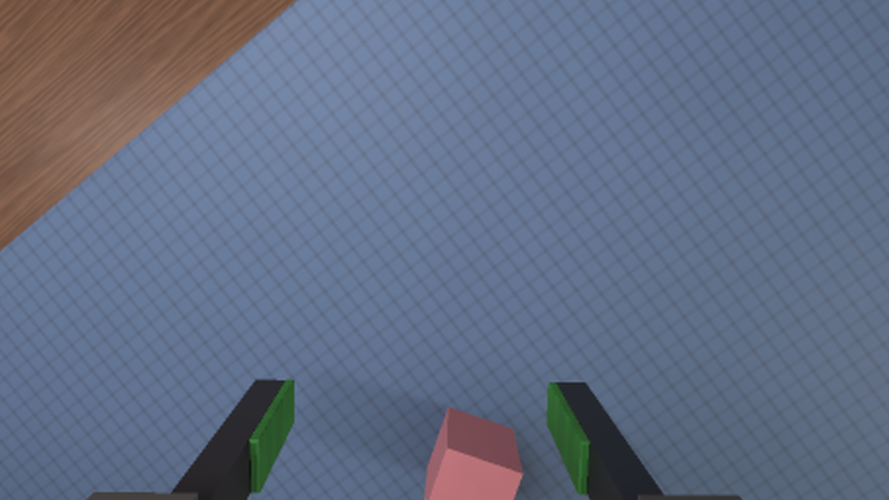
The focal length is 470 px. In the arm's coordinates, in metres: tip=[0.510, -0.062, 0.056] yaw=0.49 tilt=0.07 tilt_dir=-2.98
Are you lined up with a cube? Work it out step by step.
Cube: pixel (471, 475)
Where the gripper would land: (436, 298)
Error right in the image ≈ 0.019 m
Error up in the image ≈ -0.068 m
Image right, in the arm's axes = (cos(yaw), sin(yaw)) = (cos(0.49), sin(0.49)) = (0.882, 0.471)
Image up, in the arm's axes = (-sin(yaw), cos(yaw)) = (-0.471, 0.882)
Move = error right · image right + error up · image up = 0.019 · (0.882, 0.471) + (-0.068) · (-0.471, 0.882) = (0.049, -0.051) m
Goal = tip + move = (0.510, -0.062) + (0.049, -0.051) = (0.559, -0.113) m
Length of the move = √(0.049² + (-0.051)²) = 0.071 m
Lined up (within 0.02 m)? 0.071 ≥ 0.02, so no
